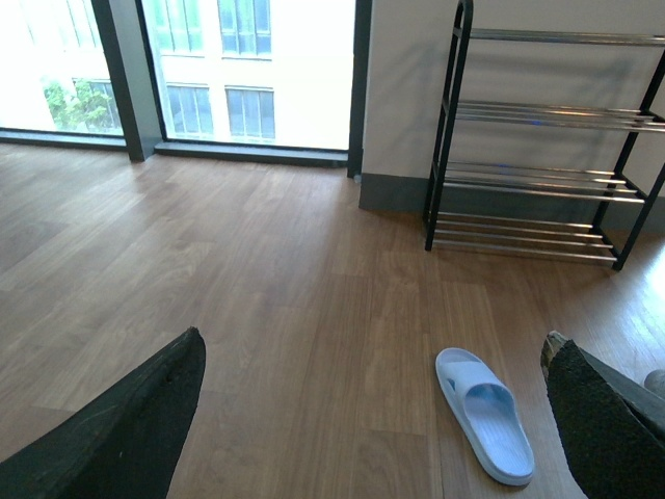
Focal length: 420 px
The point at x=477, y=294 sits 36.6 in from the camera.
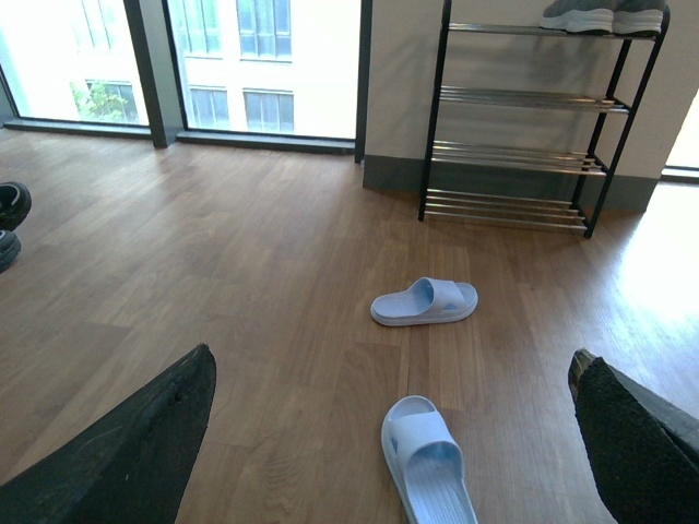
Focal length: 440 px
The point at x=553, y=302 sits 37.8 in from the camera.
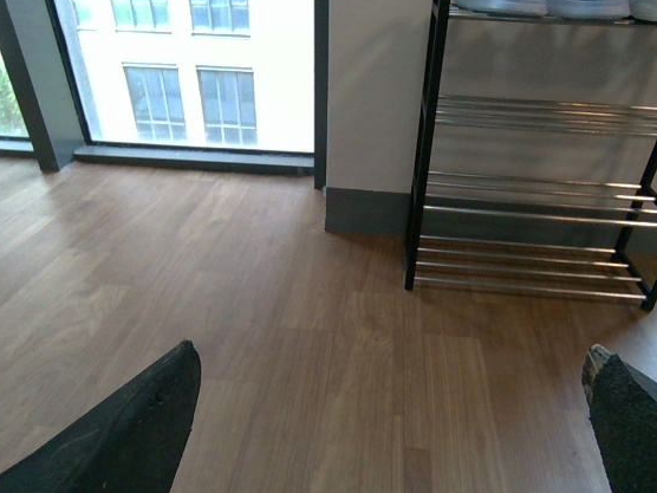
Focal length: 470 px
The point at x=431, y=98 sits 31.8 in from the camera.
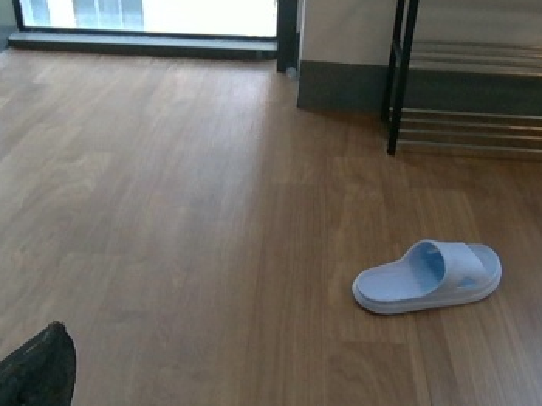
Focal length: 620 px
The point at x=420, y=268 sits 34.2 in from the camera.
